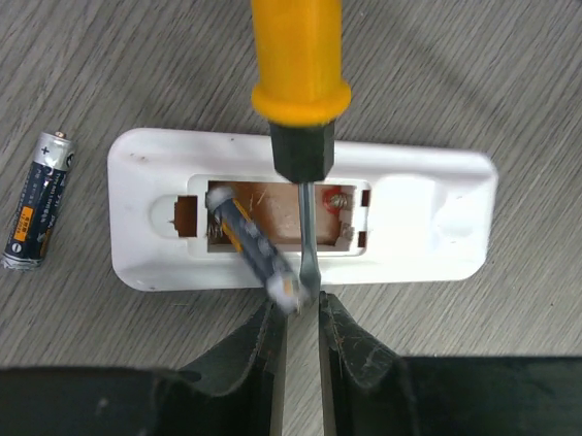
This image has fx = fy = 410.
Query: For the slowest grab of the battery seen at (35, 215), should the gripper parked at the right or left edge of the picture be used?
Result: Right.
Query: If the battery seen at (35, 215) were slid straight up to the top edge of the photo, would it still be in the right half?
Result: No.
